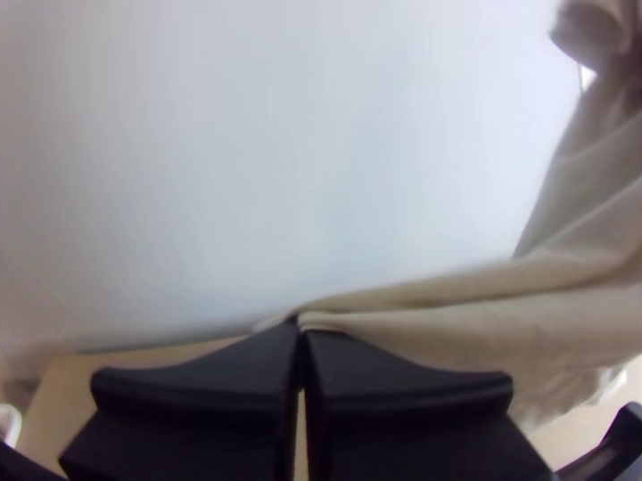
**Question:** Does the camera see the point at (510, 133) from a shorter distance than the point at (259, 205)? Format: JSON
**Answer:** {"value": false}

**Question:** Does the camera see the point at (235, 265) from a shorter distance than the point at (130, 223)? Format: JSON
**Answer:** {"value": false}

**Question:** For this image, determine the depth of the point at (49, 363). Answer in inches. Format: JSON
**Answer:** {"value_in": 14.9}

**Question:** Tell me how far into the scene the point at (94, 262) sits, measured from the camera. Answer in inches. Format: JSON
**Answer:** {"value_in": 18.2}

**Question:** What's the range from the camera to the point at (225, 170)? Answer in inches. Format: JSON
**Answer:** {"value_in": 18.9}

